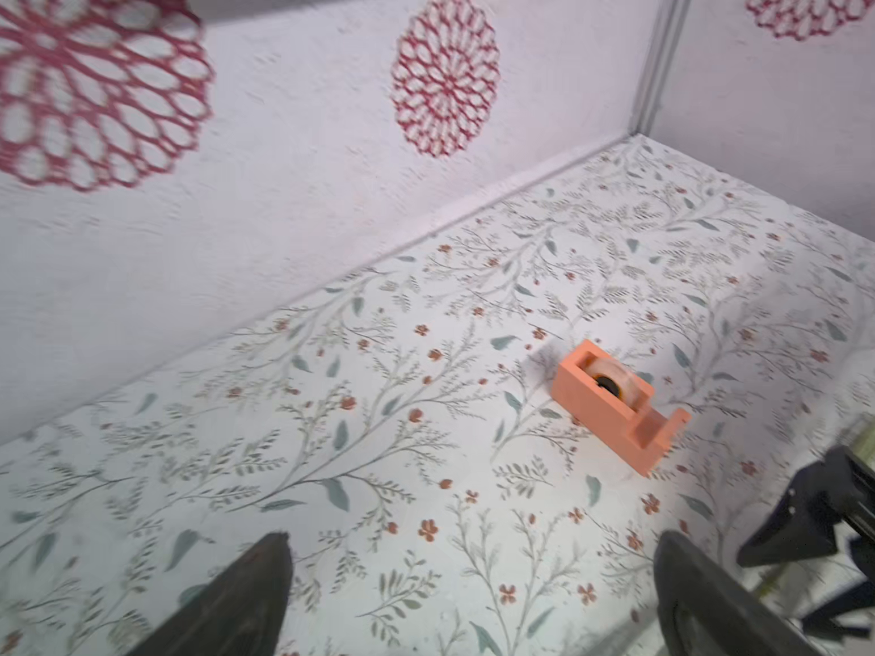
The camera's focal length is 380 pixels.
What is the forward (approach-axis) distance from the jaw tips to the tape roll? Use cm. Answer in a sentence.
The tape roll is 23.8 centimeters ahead.
What lateral correction lines the TCP up with the tape roll? Use cm. Tell me briefly.
For the tape roll: 11.3 centimeters to the right.
Exercise: find the lateral displacement from the fingertips to the orange dispenser. Use cm. Tell me briefly.
About 13.8 centimeters to the right, I think.
depth of the orange dispenser
Use cm. Tell me briefly.
Estimated at 34.4 centimeters.
